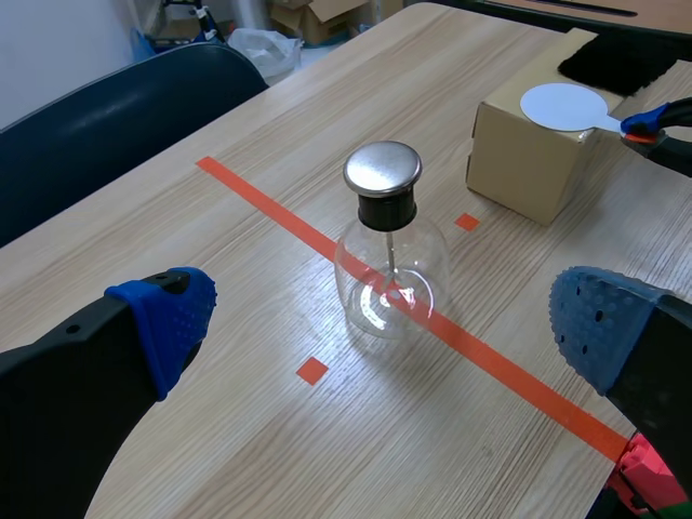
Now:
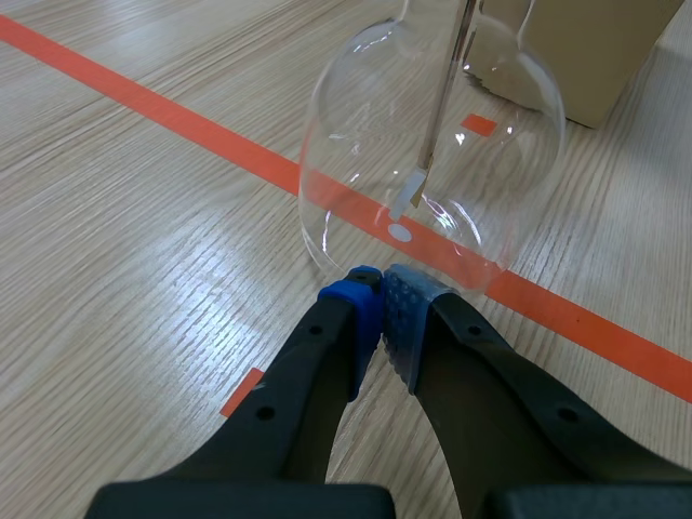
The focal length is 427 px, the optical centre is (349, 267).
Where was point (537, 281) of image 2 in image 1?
[464, 326]
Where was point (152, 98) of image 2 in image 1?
[281, 211]
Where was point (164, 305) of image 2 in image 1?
[278, 324]
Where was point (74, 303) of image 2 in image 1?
[242, 320]
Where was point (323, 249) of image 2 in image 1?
[352, 302]
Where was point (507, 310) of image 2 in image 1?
[440, 341]
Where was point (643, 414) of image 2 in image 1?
[494, 400]
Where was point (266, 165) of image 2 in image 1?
[333, 253]
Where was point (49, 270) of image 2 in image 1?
[233, 304]
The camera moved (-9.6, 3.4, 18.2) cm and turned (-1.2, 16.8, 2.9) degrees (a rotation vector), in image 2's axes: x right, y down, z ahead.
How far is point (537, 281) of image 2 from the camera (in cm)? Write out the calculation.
Same point in image 1: (464, 326)
Lens distortion: small
Without the rotation = (464, 326) rotated by (1.2, -16.8, -2.9) degrees = (339, 312)
Disparity in x = 339 - 537 = -198 px
Pixels from centre = 339 - 349 = -10 px
Depth = (focal length × move right - pixels from centre × move ahead) / disparity = (427 × (-9.6) - (-10) × 18.2) / (-198) = (-4099.2 - (-182)) / (-198) = -3917.2 / (-198) = 19.8 cm
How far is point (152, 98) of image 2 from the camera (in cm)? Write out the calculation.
Same point in image 1: (281, 211)
Lens distortion: small
Without the rotation = (281, 211) rotated by (1.2, -16.8, -2.9) degrees = (138, 203)
Disparity in y = 203 - 98 = 105 px
Pixels from centre = 203 - 267 = -64 px
Depth = (focal length × move down - pixels from centre × move ahead) / disparity = (427 × 3.4 - (-64) × 18.2) / 105 = (1451.8 - (-1164.8)) / 105 = 2616.6 / 105 = 24.9 cm
